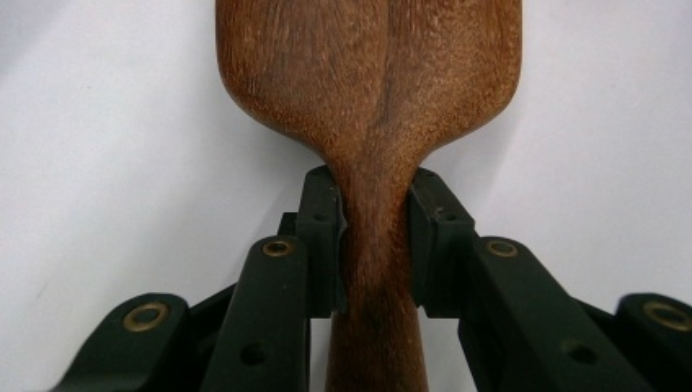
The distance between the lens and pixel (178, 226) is 4.4 in.
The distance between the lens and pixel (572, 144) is 4.9 in.
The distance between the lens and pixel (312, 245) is 2.8 in.
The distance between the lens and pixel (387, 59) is 3.0 in.
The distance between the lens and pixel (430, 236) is 2.8 in.
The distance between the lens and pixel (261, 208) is 4.5 in.
